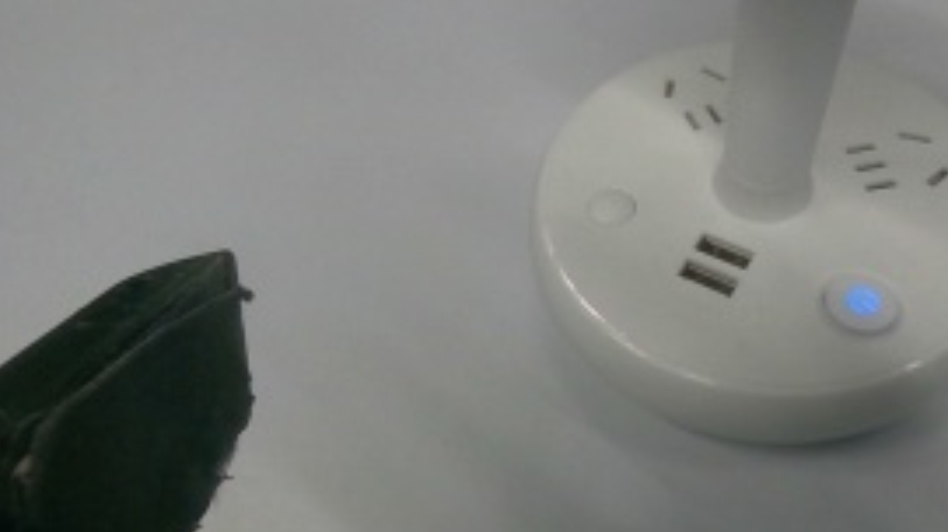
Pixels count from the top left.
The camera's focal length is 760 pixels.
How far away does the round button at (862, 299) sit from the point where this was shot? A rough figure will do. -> around 17 cm
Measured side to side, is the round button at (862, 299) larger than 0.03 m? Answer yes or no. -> no
